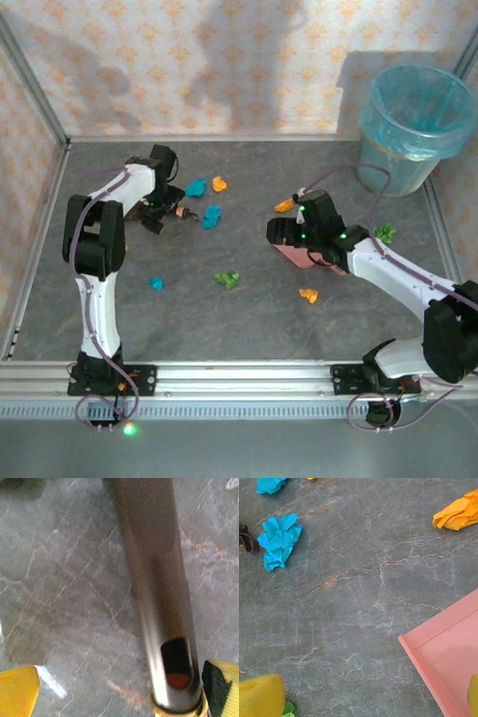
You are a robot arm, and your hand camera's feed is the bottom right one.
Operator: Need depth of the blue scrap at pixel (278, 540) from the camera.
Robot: roughly 26.9 centimetres
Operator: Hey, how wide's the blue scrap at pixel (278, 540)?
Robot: roughly 4.5 centimetres
